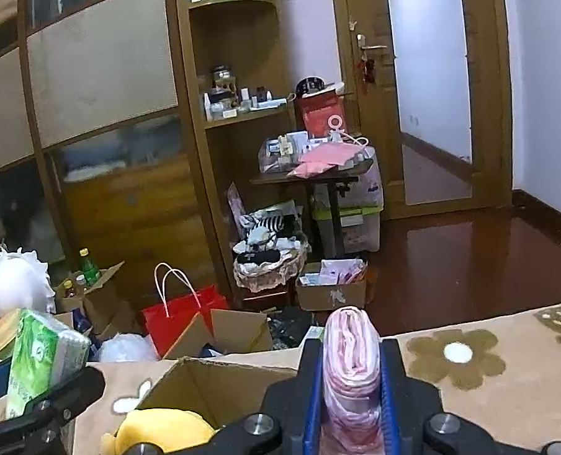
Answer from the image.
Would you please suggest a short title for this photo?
Robot gripper in a cluttered room
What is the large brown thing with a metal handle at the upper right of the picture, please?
A door
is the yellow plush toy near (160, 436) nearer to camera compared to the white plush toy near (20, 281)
Yes.
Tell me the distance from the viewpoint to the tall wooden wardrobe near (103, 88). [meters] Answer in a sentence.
The tall wooden wardrobe near (103, 88) sits 1.24 metres from the camera.
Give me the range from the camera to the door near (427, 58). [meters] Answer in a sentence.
The distance from the camera to the door near (427, 58) is 1.73 metres.
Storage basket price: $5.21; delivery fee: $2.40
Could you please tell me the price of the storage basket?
$5.21
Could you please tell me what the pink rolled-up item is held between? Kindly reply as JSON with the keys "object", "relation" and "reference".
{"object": "pink rolled-up item", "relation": "between", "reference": "gripper jaws"}
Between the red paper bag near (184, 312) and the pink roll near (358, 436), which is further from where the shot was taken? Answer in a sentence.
Comparing how far the pink roll near (358, 436) and the red paper bag near (184, 312) are from the camera, the farther is the red paper bag.
